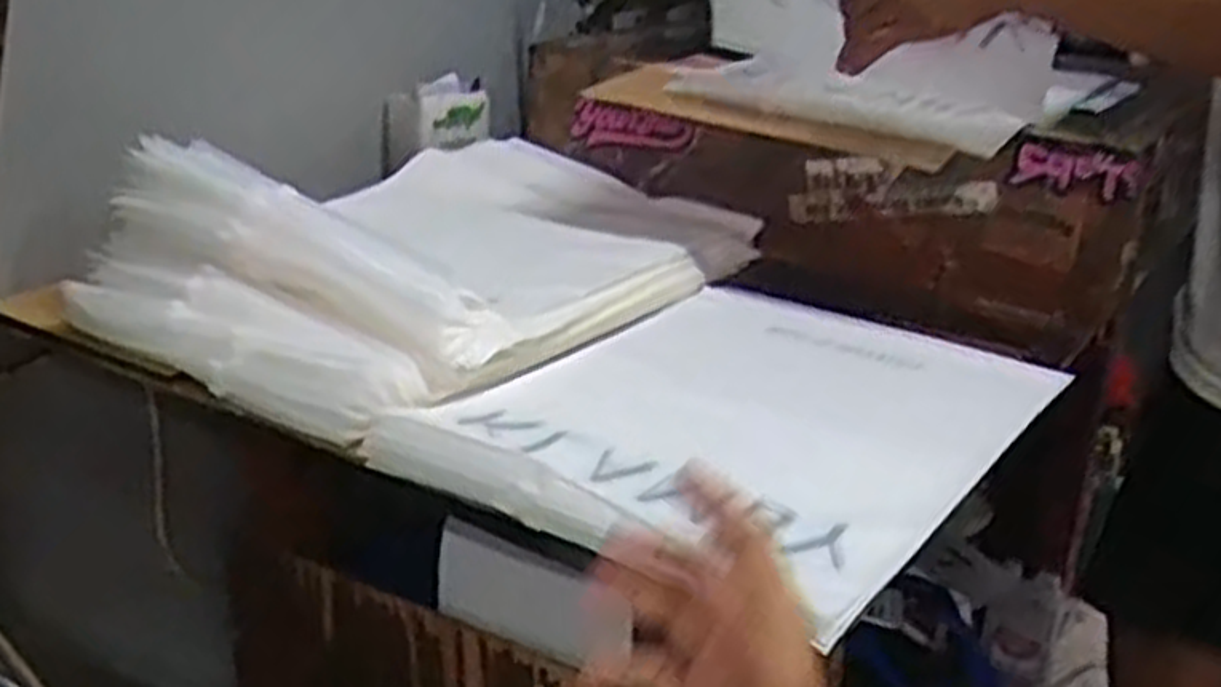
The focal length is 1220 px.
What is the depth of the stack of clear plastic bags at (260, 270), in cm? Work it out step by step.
Edge pixels: (128, 155), (509, 338)
True size ≈ 29.4 cm
Apparent size = √((509 − 128)² + (338 − 155)²) = 423 px
Depth = focal length × true size / apparent size = 1220 × 29.4 / 423 = 84.8 cm
